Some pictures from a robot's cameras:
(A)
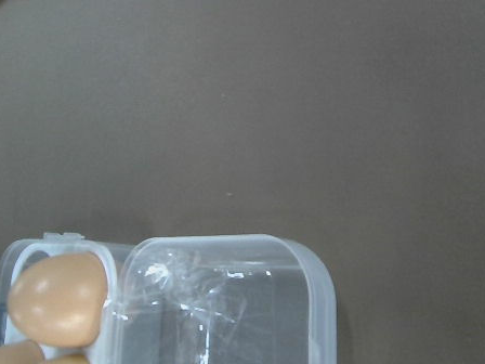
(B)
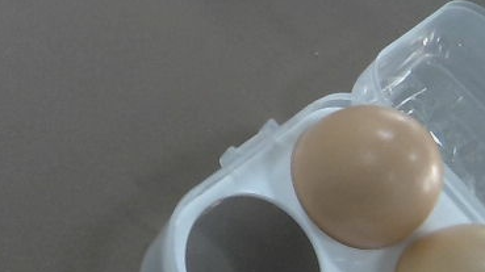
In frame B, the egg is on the right.
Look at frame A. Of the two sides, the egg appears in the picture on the left.
